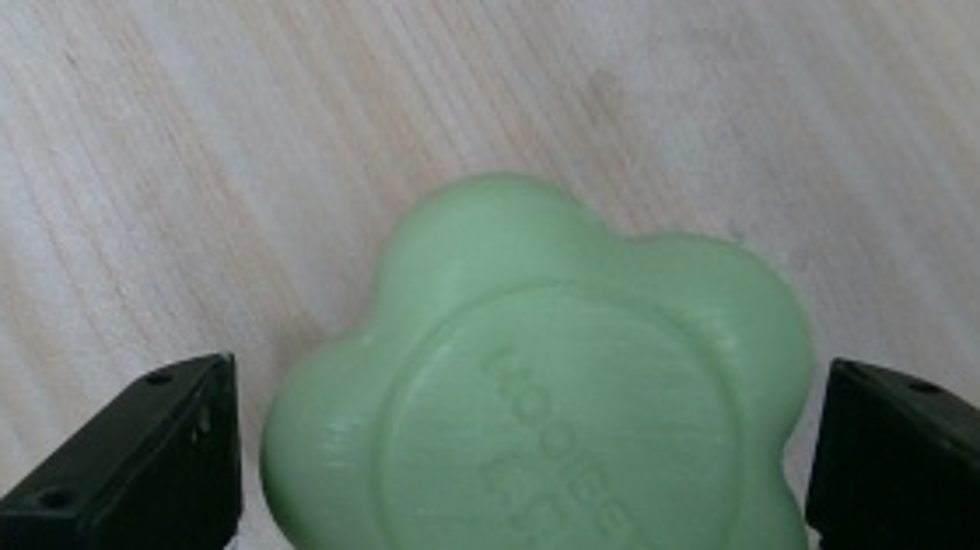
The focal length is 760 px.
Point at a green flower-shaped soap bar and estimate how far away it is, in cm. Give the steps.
Location: (544, 460)
Edges: (264, 458), (782, 458)
Size in the image = 782 - 264 = 518 px
True size ≈ 5.7 cm
Distance from the camera = focal length · true size / size in the image = 760 · 5.7 / 518 = 8.4 cm
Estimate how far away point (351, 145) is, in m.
0.114
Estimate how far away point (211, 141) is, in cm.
11.4
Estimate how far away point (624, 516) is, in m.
0.080
